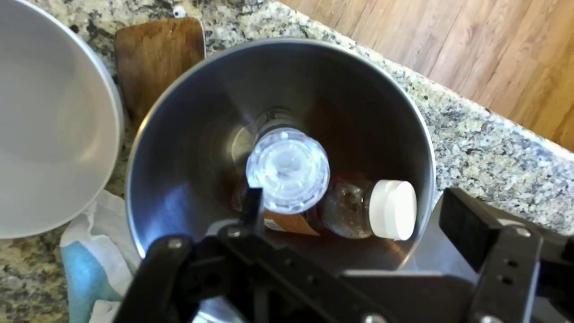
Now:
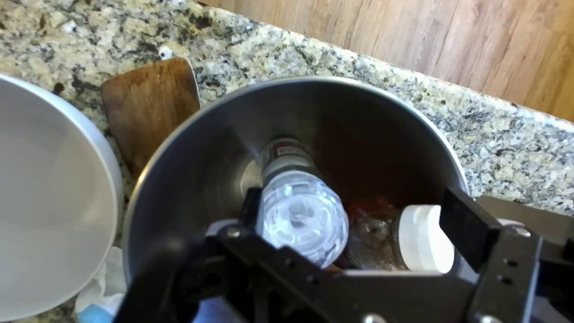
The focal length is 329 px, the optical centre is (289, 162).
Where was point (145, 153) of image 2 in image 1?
[146, 103]
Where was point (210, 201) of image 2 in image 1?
[203, 156]
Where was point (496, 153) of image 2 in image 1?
[466, 151]
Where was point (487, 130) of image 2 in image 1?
[461, 129]
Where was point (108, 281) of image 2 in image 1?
[96, 221]
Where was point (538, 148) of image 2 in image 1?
[503, 152]
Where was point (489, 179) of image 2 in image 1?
[457, 175]
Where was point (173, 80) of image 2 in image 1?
[183, 38]
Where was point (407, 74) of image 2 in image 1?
[397, 67]
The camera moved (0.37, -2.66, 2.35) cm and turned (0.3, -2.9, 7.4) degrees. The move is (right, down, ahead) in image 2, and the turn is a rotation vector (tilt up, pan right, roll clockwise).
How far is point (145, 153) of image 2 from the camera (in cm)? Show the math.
In image 1: (146, 103)
Lens distortion: small
Without the rotation = (146, 103) rotated by (-0.3, 2.9, -7.4) degrees = (159, 123)
Disparity in y = 123 − 153 = -30 px
Pixels from centre = 123 − 162 = -39 px
Depth = (focal length × move down − pixels from centre × move ahead) / disparity = (329 × (-2.66) − (-39) × 2.35) / (-30) = (-875.14 − (-91.65)) / (-30) = -783.49 / (-30) = 26.1 cm
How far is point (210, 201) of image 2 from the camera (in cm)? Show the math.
In image 1: (203, 156)
Lens distortion: small
Without the rotation = (203, 156) rotated by (-0.3, 2.9, -7.4) degrees = (221, 168)
Disparity in y = 168 − 201 = -33 px
Pixels from centre = 168 − 162 = 6 px
Depth = (focal length × move down − pixels from centre × move ahead) / disparity = (329 × (-2.66) − 6 × 2.35) / (-33) = (-875.14 − 14.1) / (-33) = -889.24 / (-33) = 26.9 cm
